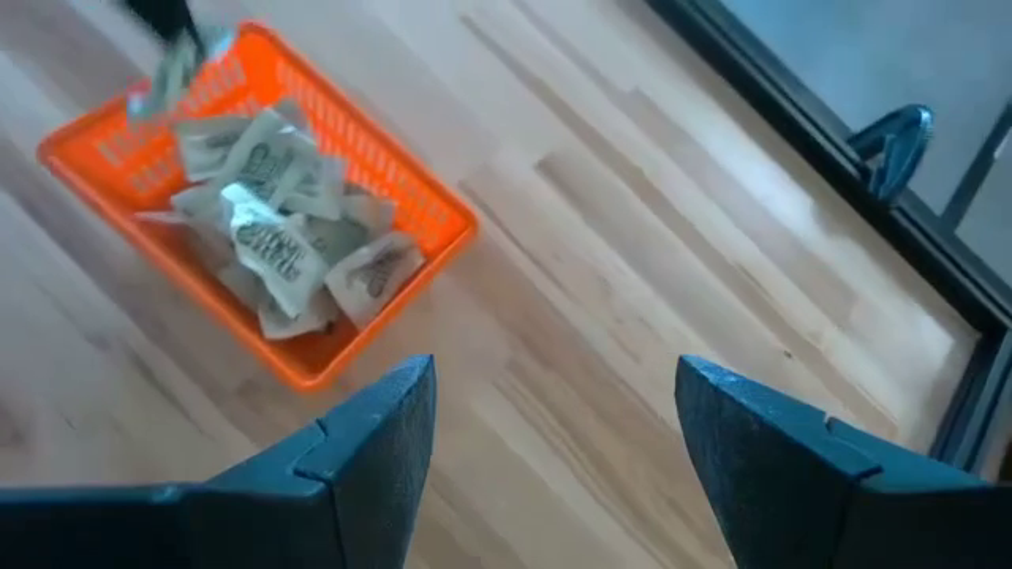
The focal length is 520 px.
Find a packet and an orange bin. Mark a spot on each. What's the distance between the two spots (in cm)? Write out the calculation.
Packet: at (370, 274), depth ≈ 26.2 cm
Orange bin: at (111, 155), depth ≈ 23.0 cm
Gap across the image ≈ 12.1 cm
Depth gap = 26.2 - 23.0 = 3.2 cm
Total distance = √(gap across the image² + depth gap²) = √(12.1² + 3.2²) = 12.5 cm
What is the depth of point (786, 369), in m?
0.343
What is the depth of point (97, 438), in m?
0.230
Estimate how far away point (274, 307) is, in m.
0.231
